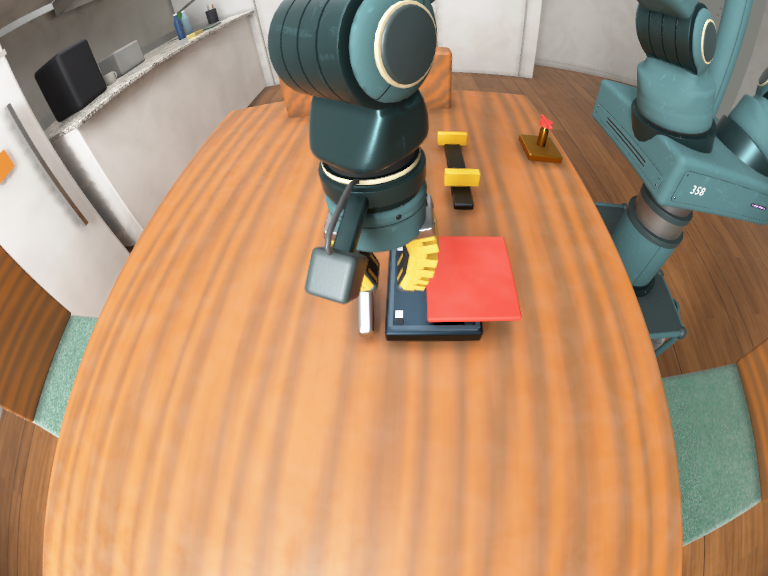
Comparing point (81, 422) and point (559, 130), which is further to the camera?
point (559, 130)

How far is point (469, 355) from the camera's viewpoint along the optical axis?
15.47 inches

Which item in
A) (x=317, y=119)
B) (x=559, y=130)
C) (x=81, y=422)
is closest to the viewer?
(x=317, y=119)

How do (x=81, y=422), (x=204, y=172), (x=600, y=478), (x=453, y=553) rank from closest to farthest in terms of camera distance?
(x=453, y=553)
(x=600, y=478)
(x=81, y=422)
(x=204, y=172)

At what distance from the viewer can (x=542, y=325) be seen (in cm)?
40.6

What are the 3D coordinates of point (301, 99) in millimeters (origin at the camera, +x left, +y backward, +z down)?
(217, -762, -495)

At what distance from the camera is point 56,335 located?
76.5cm

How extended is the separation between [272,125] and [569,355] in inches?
33.92

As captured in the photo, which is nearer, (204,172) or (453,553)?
(453,553)

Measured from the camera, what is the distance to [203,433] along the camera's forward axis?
352 millimetres

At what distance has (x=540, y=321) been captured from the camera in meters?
0.41

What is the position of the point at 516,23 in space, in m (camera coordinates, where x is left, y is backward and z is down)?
(-1.252, -2.275, -2.499)

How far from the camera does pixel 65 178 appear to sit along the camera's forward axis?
1016 millimetres

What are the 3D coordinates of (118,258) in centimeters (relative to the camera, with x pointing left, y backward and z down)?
(149.2, -145.3, -16.6)

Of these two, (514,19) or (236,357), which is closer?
(236,357)

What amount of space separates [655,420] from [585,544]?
0.18 meters

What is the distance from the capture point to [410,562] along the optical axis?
260 millimetres

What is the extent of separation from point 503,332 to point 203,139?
8.217 ft

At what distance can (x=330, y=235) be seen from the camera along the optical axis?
0.493ft

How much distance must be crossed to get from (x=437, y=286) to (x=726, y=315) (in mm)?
1905

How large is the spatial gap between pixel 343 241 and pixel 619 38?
4739 mm

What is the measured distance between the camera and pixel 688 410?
53.7cm

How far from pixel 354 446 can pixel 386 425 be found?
0.142 ft
